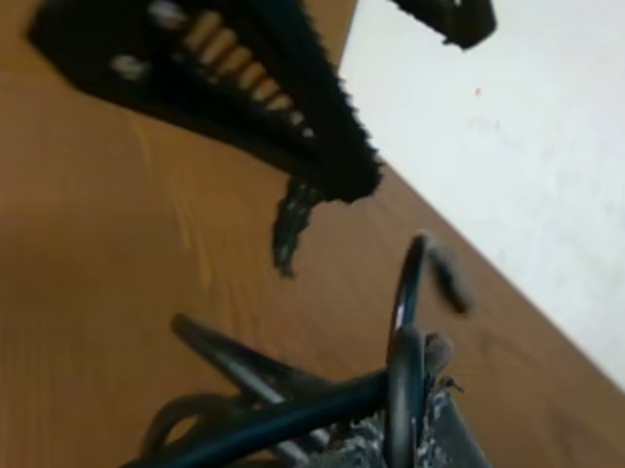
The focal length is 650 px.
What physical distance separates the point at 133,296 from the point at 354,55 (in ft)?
2.096

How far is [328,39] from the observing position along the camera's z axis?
1.050 meters

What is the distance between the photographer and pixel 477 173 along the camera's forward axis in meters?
0.782

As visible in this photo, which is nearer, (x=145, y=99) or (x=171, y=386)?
(x=145, y=99)

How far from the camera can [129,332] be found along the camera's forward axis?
1.676 feet

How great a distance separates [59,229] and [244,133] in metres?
0.488

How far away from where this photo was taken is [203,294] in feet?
1.876

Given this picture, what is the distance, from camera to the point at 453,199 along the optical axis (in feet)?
2.698

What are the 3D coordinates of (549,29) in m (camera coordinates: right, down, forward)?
(0.257, -0.222, 0.676)

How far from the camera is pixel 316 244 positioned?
692mm

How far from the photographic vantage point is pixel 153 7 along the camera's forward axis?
139mm

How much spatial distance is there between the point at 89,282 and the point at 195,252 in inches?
4.17

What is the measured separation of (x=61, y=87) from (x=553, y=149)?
0.635 metres

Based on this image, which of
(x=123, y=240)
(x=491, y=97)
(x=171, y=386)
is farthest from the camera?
(x=491, y=97)

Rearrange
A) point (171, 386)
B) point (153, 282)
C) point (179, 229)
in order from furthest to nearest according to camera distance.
point (179, 229)
point (153, 282)
point (171, 386)

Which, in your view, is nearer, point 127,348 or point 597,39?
point 127,348

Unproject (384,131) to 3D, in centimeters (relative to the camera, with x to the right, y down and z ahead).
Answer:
(11.0, -15.3, 96.5)

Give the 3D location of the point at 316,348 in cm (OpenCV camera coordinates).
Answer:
(0.5, 9.4, 54.3)

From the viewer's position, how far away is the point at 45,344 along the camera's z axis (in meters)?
0.479

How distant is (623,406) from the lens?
56.9 cm

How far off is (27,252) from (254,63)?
471mm

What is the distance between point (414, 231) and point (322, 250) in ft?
0.485
